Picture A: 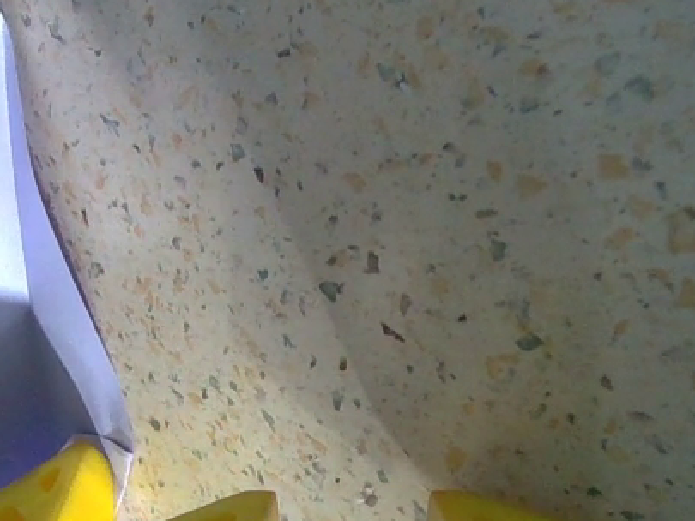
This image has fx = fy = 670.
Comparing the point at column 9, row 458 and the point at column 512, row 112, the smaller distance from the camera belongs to the point at column 512, row 112.
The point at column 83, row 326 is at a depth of 16cm.
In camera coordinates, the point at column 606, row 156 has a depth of 7cm.
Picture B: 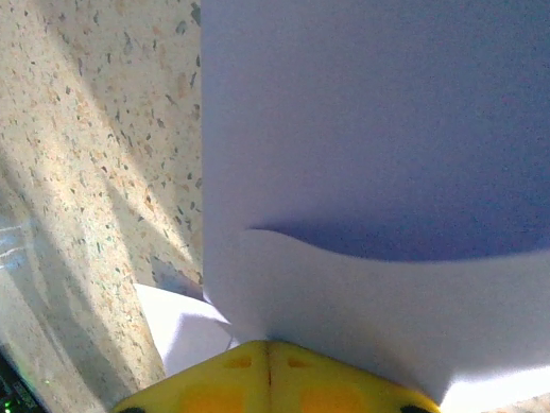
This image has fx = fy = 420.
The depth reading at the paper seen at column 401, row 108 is 6cm.
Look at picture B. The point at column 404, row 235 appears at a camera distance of 6cm.
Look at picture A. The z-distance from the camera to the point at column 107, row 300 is 15cm.
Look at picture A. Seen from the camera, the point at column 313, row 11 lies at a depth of 9cm.
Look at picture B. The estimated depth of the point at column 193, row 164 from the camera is 9cm.
